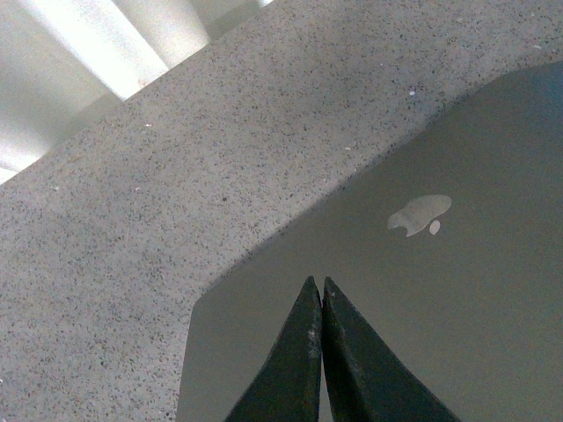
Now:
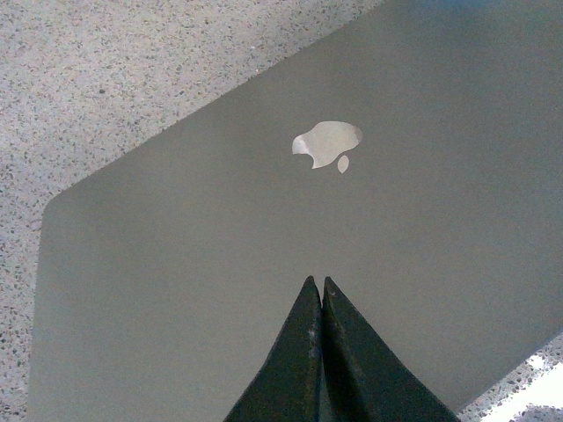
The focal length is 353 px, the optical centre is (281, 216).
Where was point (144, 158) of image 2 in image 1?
[267, 258]
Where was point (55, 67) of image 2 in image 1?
[185, 181]
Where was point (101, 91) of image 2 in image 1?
[224, 199]
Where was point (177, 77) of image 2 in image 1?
[285, 182]
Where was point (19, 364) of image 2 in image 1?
out of view
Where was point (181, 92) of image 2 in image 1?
[291, 195]
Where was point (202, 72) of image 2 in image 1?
[307, 175]
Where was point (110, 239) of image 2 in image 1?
[248, 332]
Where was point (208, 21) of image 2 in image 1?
[307, 128]
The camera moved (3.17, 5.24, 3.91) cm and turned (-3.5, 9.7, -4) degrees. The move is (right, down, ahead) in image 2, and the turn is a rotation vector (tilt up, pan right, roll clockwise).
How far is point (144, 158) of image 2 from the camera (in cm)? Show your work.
Same point in image 1: (267, 258)
Lens distortion: small
Corrected for the turn = (267, 258) rotated by (3.5, -9.7, 4) degrees = (204, 234)
Shift in y = 234 − 158 = 76 px
Pixels from centre = 234 − 216 = 18 px
Depth = (focal length × move down − pixels from centre × move ahead) / shift = (353 × 5.24 − 18 × 3.91) / 76 = (1849.72 − 70.38) / 76 = 1779.34 / 76 = 23.4 cm
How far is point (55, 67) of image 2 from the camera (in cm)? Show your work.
Same point in image 1: (185, 181)
Lens distortion: small
Corrected for the turn = (185, 181) rotated by (3.5, -9.7, 4) degrees = (120, 147)
Shift in y = 147 − 67 = 80 px
Pixels from centre = 147 − 216 = -69 px
Depth = (focal length × move down − pixels from centre × move ahead) / shift = (353 × 5.24 − (-69) × 3.91) / 80 = (1849.72 − (-269.79)) / 80 = 2119.51 / 80 = 26.5 cm
